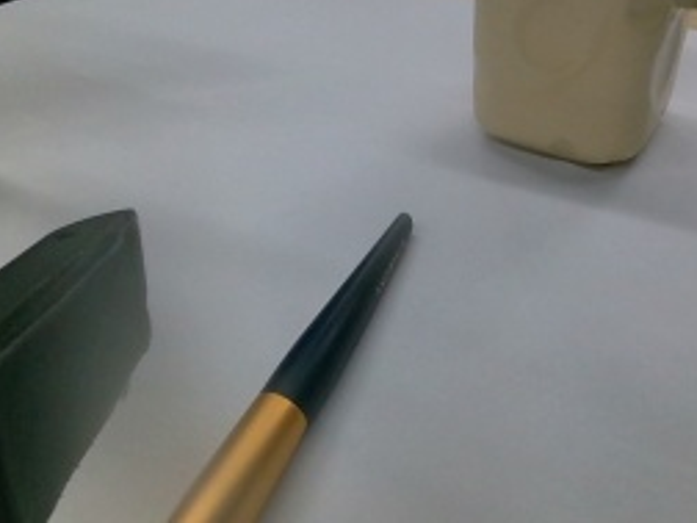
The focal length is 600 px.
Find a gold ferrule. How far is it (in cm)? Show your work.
Location: (236, 482)
Edge pixels: (216, 451), (273, 489)
Apparent size = sqrt((273 - 216)^2 + (489 - 451)^2) = 69 px
True size: about 1.8 cm
Distance = focal length * true size / apparent size = 600 * 1.8 / 69 = 15.7 cm
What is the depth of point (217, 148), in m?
0.31
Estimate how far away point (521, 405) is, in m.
0.18
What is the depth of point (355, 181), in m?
0.28
